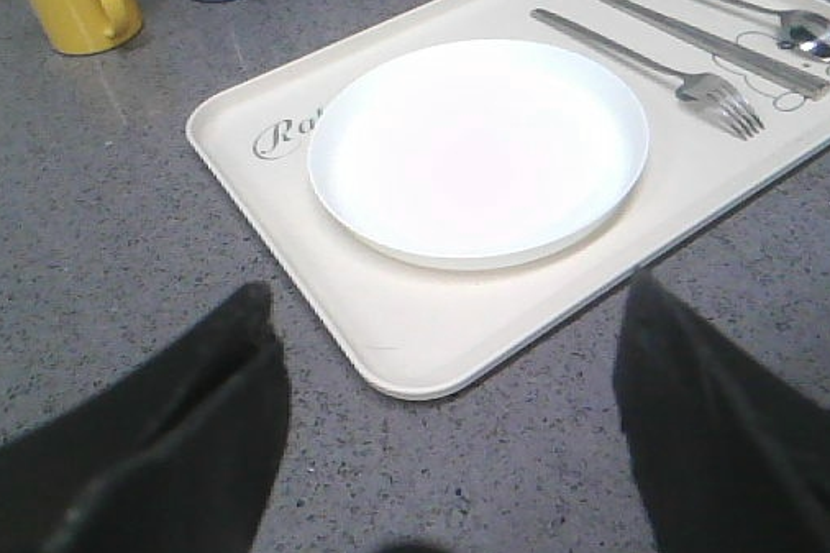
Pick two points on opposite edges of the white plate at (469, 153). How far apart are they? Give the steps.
Real span ~ 18.0 cm
Edges: (309, 155), (645, 155)
Span in the image = 645 - 309 = 336 px
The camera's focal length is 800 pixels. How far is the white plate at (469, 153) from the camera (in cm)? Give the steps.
Distance from the camera = focal length * real span / span in the image = 800 * 18.0 / 336 = 42.9 cm
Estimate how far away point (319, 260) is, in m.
0.403
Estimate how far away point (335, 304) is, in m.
0.380
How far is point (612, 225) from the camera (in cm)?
40.1
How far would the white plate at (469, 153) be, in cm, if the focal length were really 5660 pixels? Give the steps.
Distance from the camera = focal length * real span / span in the image = 5660 * 18.0 / 336 = 303.2 cm
